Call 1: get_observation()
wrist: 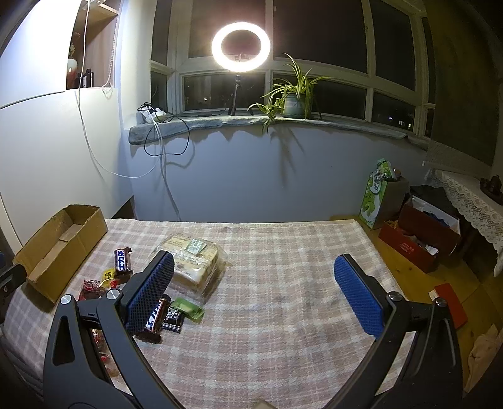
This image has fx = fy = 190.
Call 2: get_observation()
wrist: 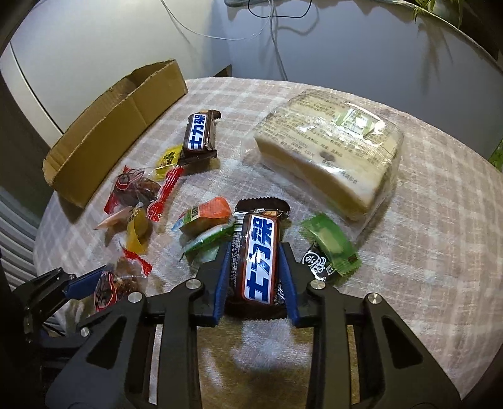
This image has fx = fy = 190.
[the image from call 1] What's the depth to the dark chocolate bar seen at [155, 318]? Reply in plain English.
About 19.7cm from the camera.
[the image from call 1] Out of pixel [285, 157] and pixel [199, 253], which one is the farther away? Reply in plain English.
My answer is pixel [285, 157].
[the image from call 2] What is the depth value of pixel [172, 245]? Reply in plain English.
Somewhere near 14.1cm.
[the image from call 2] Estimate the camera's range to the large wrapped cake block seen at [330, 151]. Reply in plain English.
The large wrapped cake block seen at [330, 151] sits about 12.4cm away.
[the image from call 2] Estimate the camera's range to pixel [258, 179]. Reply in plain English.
16.1cm or so.
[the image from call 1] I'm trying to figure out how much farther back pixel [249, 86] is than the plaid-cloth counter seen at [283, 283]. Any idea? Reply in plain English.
101.5cm, approximately.
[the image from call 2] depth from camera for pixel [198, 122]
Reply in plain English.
Its depth is about 18.5cm.
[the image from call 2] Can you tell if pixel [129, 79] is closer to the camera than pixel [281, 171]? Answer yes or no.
no
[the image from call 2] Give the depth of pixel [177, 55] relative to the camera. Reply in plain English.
The camera is 41.6cm from pixel [177, 55].
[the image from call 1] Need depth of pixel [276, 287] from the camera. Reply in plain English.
Around 27.5cm.
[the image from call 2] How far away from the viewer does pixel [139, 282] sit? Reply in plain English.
Roughly 11.7cm from the viewpoint.
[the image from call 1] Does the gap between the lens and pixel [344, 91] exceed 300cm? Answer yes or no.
no
